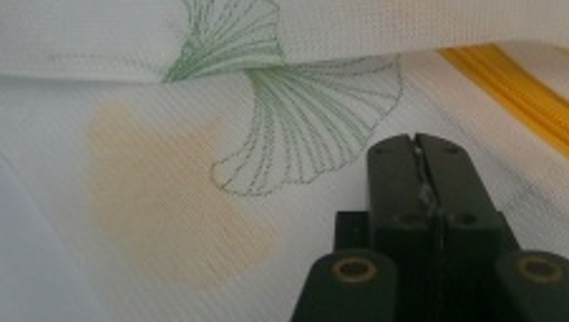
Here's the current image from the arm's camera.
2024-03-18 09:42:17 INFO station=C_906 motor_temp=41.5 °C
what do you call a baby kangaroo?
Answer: a joey
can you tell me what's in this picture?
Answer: a black gripper is over white textured fabric with green fan-shaped leaf designs, a pale orange patch and a yellow strip that looks like a zip.
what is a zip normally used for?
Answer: opening and closing fabric items
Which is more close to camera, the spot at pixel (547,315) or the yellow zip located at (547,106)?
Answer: spot at pixel (547,315)
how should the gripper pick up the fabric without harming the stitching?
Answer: pinch a fold gently, don't tug
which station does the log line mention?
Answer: the log line mentions station C_906.
